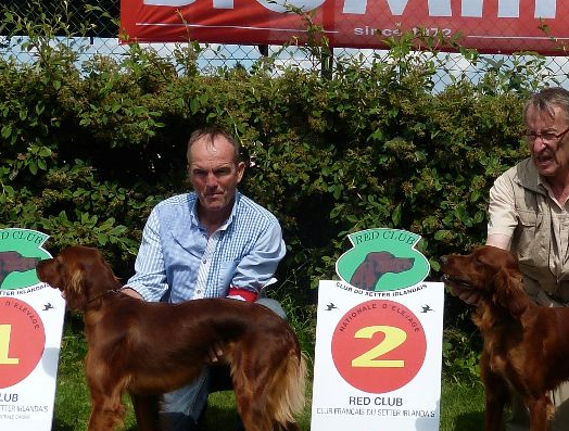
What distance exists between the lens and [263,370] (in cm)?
375

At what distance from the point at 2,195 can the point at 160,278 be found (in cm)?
153

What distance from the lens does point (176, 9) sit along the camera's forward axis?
5726 millimetres

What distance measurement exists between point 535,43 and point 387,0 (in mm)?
918

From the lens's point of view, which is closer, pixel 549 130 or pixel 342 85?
pixel 549 130

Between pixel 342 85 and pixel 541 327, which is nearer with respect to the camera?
pixel 541 327

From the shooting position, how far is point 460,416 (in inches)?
195

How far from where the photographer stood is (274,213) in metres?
5.51

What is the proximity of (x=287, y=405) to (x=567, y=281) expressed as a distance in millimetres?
1472

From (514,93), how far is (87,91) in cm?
235

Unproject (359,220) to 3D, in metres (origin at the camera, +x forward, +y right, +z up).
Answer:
(5.36, 0.41, -0.03)

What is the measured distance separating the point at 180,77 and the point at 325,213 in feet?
3.73

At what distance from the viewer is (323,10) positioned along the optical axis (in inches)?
226

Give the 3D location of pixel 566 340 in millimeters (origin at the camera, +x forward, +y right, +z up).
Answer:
(3967, 1120, -495)

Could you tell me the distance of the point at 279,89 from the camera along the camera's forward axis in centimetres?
538

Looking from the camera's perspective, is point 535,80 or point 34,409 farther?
point 535,80

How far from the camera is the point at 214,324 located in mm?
3783

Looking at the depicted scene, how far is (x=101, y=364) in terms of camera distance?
3.75 metres

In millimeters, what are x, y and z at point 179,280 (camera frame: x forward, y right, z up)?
(4307, -465, -288)

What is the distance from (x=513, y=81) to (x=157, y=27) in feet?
6.83

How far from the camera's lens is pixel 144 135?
5389 mm
